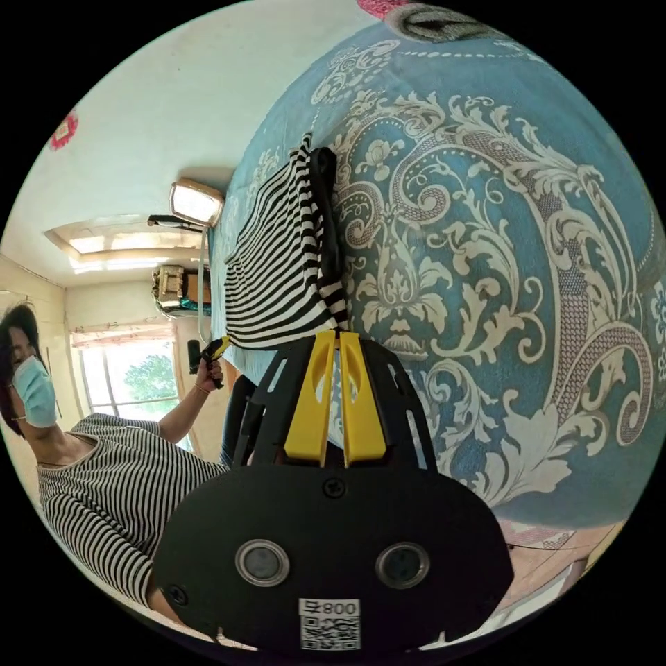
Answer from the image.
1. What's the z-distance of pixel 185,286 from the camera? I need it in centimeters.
218.5 centimeters
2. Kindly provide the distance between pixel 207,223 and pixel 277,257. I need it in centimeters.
132.8 centimeters
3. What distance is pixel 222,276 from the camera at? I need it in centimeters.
90.4 centimeters
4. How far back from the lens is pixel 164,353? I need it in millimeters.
2609 millimeters
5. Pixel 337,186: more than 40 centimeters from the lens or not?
no
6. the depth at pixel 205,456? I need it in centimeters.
300.1 centimeters
